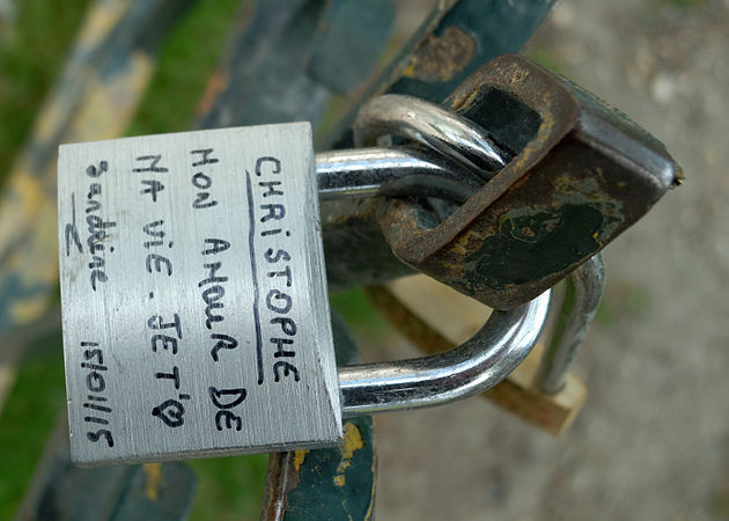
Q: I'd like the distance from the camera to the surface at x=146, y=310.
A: Its depth is about 17.4 cm.
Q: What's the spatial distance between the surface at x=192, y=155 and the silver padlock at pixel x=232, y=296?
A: Best guess: 2.4 cm.
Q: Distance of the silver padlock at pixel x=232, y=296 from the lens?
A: Maybe 17.4 cm.
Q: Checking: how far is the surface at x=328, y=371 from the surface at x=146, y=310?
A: The distance is about 2.9 cm.
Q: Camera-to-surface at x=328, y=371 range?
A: Looks like 17.6 cm.
